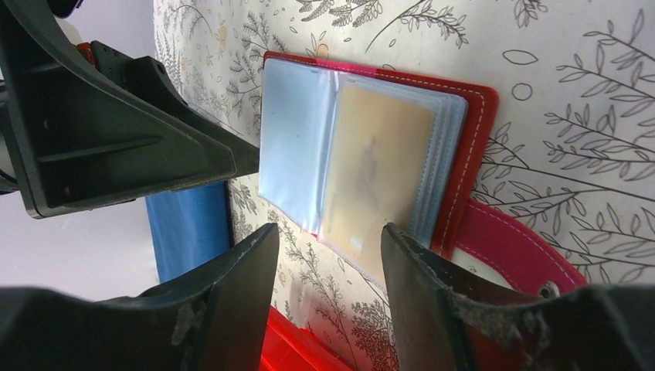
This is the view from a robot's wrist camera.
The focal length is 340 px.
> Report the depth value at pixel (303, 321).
In camera coordinates, pixel (303, 321) has a depth of 24.4 centimetres.
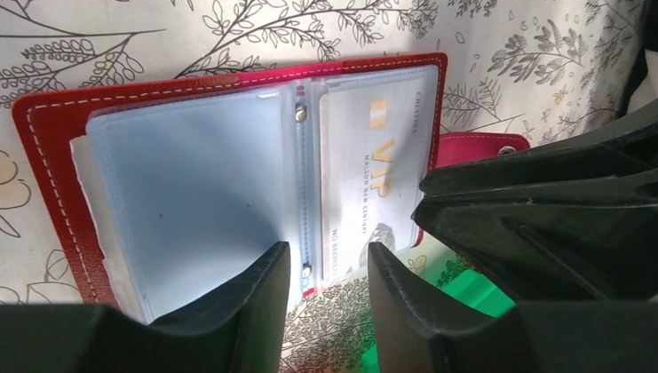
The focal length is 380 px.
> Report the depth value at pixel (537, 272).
In camera coordinates, pixel (537, 272) has a depth of 14.7 centimetres.
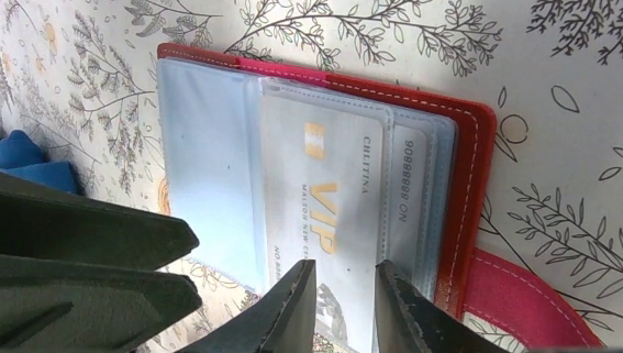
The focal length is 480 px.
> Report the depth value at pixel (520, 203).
In camera coordinates, pixel (520, 203) has a depth of 12.1 centimetres.
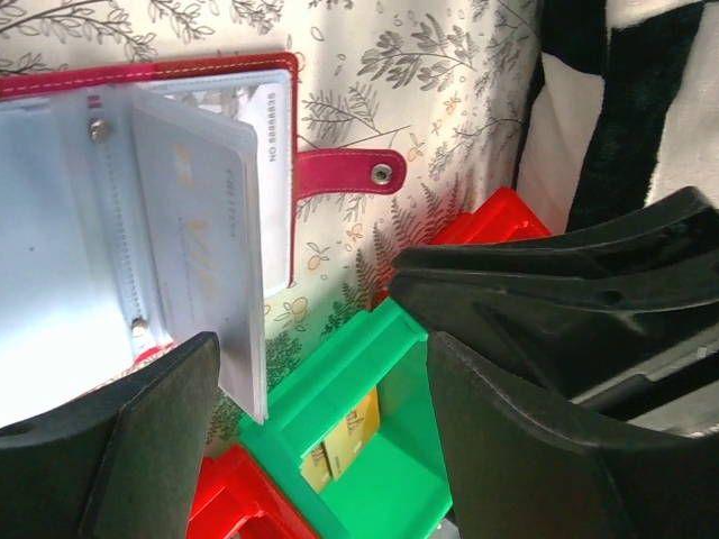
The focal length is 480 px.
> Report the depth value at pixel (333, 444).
In camera coordinates, pixel (333, 444) has a depth of 31.1 centimetres.
